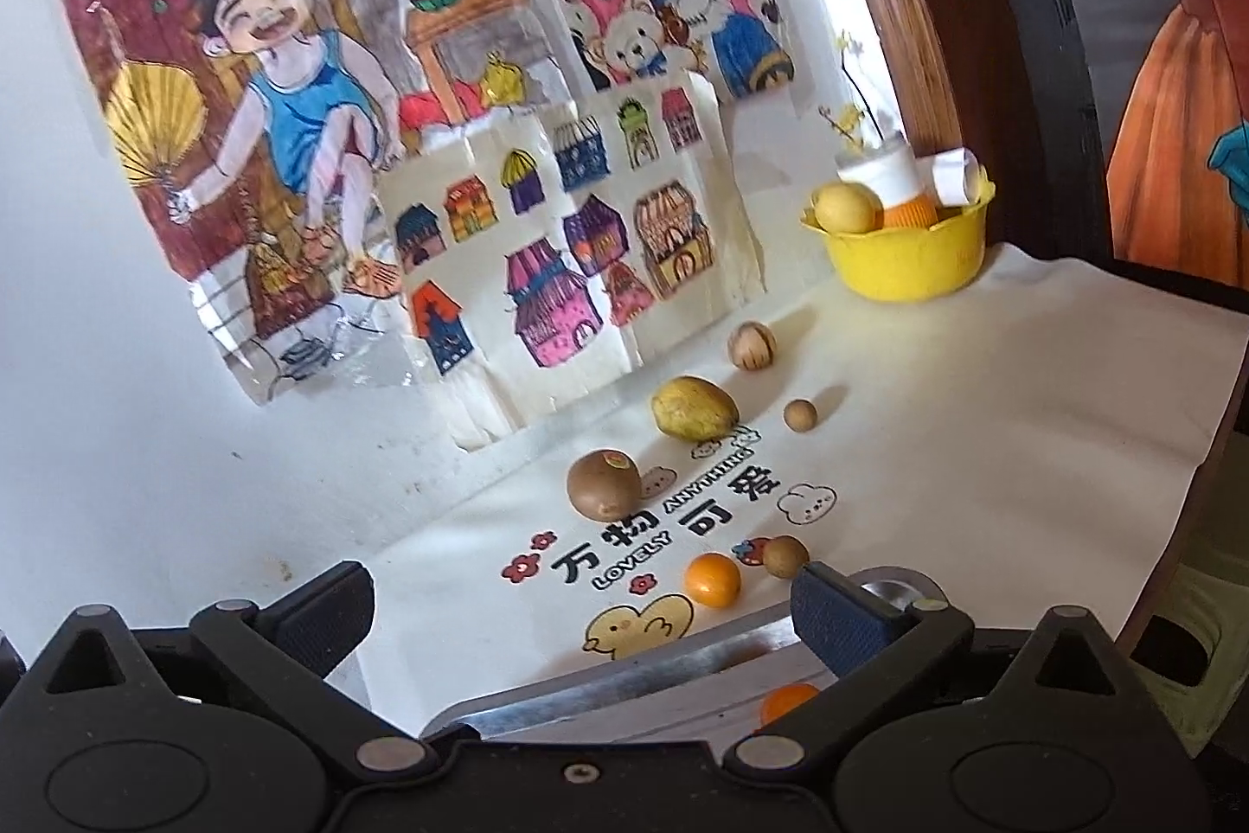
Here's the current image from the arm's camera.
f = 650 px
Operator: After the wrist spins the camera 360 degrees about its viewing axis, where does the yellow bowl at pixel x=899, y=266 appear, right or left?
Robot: right
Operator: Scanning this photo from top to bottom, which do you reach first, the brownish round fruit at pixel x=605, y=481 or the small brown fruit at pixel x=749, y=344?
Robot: the small brown fruit
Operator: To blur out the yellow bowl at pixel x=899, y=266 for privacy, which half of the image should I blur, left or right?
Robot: right
